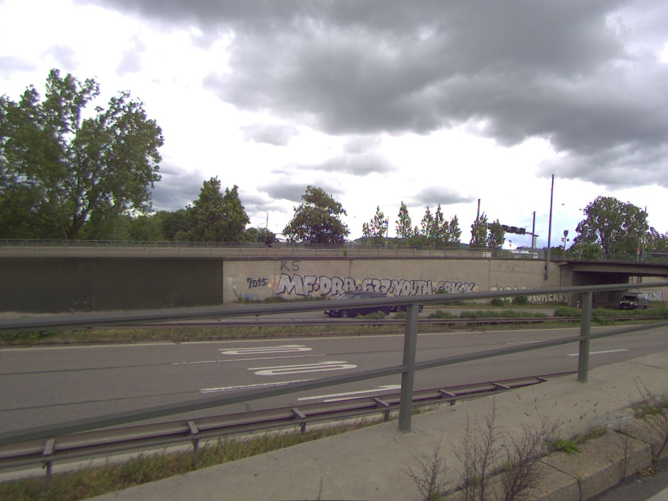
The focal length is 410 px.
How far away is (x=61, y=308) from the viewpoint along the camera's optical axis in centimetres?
2420

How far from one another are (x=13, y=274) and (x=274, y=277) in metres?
18.6

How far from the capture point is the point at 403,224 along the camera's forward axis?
193ft

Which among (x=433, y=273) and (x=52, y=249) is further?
(x=433, y=273)

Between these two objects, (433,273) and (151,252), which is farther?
(433,273)

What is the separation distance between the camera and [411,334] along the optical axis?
22806 mm

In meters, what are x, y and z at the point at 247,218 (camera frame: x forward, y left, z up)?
(43.89, 9.30, 3.30)

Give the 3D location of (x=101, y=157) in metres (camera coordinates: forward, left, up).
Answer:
(43.89, 25.10, 9.65)

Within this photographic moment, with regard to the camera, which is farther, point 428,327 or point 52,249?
point 52,249

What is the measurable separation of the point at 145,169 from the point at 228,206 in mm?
8851

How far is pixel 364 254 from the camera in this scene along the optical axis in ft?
137

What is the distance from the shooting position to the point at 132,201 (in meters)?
47.1

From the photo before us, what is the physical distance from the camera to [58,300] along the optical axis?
26363mm

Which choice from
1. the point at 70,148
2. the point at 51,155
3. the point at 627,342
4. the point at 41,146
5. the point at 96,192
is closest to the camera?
the point at 627,342

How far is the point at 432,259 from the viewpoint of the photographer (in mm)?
47430

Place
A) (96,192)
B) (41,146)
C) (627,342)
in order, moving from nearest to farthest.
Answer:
(627,342), (41,146), (96,192)

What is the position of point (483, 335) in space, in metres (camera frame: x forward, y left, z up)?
(24.25, -8.77, -4.82)

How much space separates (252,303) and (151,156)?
75.2ft

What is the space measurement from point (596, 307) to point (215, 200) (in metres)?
38.3

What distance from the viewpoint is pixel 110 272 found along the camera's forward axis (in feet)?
96.9

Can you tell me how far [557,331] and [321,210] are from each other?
2843 cm

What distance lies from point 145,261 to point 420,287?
28661 millimetres

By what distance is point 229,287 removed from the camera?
34.2 metres
